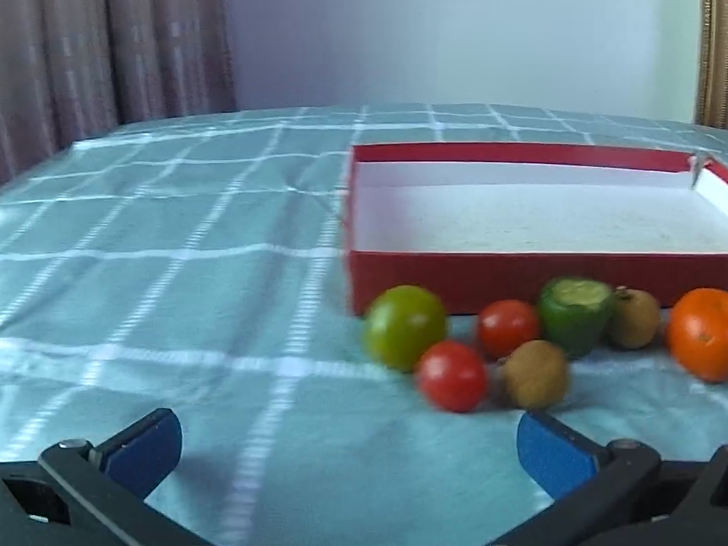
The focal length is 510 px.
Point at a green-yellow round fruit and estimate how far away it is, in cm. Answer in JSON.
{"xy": [405, 327], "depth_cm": 19.6}
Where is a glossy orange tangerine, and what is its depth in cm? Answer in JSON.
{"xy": [710, 333], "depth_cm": 17.8}
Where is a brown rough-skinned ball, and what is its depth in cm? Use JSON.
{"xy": [536, 373], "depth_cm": 17.6}
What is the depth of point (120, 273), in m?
0.294
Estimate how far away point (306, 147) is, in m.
0.511
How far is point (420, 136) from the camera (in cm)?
54.2
